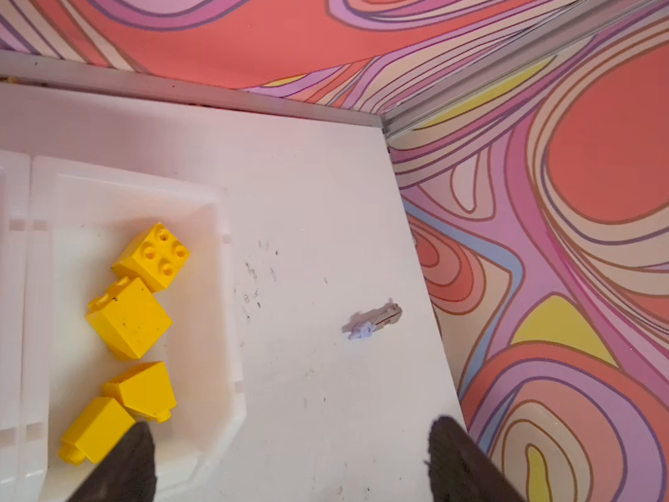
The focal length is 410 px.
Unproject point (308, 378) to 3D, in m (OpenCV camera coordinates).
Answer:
(-0.028, 0.113, 0.408)

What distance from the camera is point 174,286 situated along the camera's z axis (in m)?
0.297

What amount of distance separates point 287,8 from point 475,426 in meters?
0.600

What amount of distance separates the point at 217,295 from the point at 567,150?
47.9 centimetres

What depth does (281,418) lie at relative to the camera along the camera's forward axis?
37.5 cm

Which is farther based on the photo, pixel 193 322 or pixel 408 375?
pixel 408 375

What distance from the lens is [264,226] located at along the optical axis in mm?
405

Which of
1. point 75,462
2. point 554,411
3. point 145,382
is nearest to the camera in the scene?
point 75,462

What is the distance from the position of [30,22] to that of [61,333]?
208 mm

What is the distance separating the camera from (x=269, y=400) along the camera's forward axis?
36.8 cm

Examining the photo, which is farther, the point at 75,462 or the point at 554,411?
the point at 554,411

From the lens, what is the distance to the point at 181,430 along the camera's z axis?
280 millimetres

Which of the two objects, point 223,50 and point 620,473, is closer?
point 223,50

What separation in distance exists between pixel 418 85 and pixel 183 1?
15.00 inches

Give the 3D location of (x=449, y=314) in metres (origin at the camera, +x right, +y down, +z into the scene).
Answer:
(0.171, 0.088, 0.670)

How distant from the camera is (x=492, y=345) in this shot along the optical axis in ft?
2.085

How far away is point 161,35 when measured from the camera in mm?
322

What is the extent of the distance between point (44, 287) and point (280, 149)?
0.986 feet

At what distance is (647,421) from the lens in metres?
0.534

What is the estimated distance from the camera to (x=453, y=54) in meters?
0.533

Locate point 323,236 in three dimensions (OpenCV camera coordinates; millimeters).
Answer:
(-15, -17, 469)

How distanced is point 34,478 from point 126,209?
144 millimetres

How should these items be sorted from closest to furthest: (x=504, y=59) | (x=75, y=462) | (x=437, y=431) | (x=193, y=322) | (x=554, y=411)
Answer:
(x=437, y=431) < (x=75, y=462) < (x=193, y=322) < (x=504, y=59) < (x=554, y=411)
